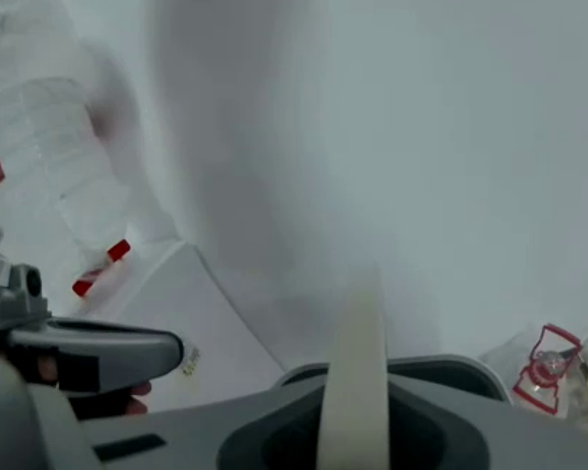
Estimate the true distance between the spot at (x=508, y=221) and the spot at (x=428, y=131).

I'd say 21.2 centimetres.

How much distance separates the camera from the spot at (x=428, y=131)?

That's 23.7 centimetres.

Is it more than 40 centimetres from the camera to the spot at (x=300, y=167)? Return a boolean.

false

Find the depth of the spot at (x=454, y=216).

28.0 centimetres, roughly.

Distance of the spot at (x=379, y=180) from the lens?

Somewhere near 28.7 centimetres.

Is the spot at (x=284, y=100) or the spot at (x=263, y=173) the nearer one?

Should be the spot at (x=284, y=100).

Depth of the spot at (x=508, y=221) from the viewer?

About 25.1 centimetres.

